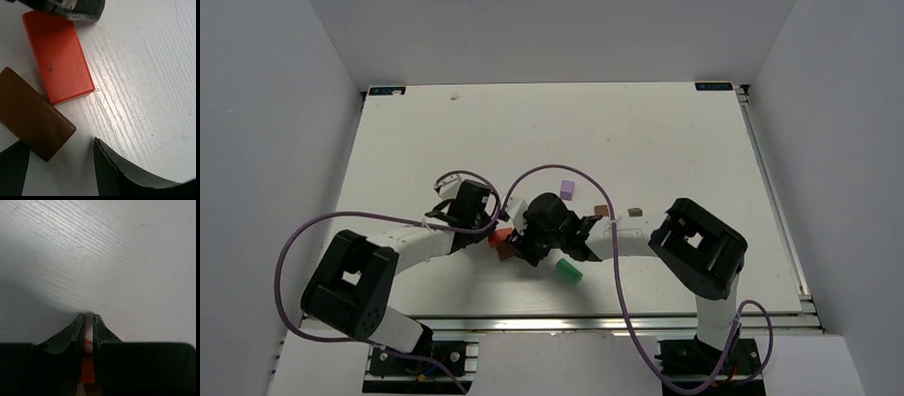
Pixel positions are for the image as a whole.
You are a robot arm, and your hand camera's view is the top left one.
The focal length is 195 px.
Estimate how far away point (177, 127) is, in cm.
15.3
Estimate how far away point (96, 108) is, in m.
0.151
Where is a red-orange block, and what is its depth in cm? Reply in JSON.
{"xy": [58, 56], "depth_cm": 12.0}
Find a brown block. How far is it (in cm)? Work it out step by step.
Pixel: (26, 114)
Opposite edges: (11, 131), (43, 96)
Size in the image = √((43 - 11)² + (131 - 96)²) = 47 px
Physical size ≈ 3.0 cm
Distance = focal length × physical size / size in the image = 195 × 3.0 / 47 = 12.4 cm
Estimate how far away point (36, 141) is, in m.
0.122
